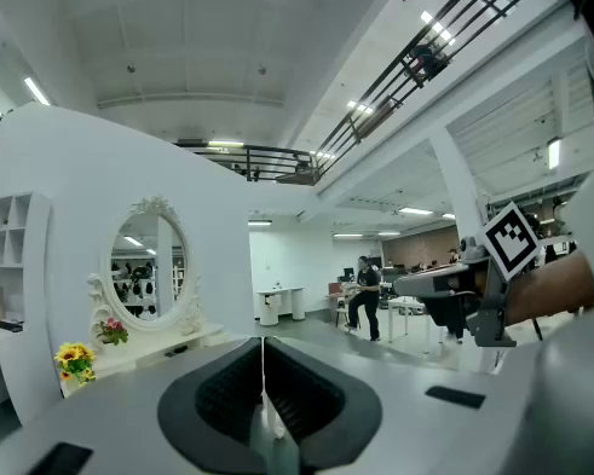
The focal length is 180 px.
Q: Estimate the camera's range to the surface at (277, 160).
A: 3.83m
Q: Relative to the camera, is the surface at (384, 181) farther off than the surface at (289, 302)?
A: no
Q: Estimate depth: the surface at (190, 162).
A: 1.34m
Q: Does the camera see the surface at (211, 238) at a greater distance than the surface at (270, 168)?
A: no
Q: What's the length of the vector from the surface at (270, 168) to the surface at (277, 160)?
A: 0.27m
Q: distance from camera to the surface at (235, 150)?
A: 3.54m
